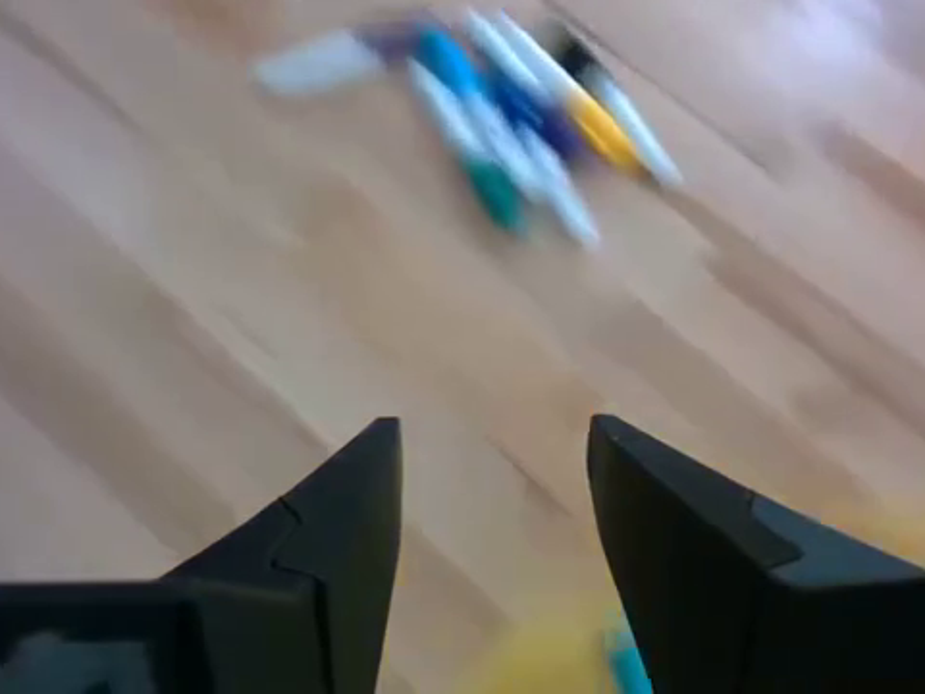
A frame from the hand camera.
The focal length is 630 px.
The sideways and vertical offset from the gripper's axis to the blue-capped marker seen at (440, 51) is 0.5in left and 3.2in up.
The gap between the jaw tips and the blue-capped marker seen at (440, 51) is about 9.2in.
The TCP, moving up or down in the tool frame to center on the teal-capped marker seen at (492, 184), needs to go 1.0in up.
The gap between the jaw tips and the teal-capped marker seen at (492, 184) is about 7.3in.
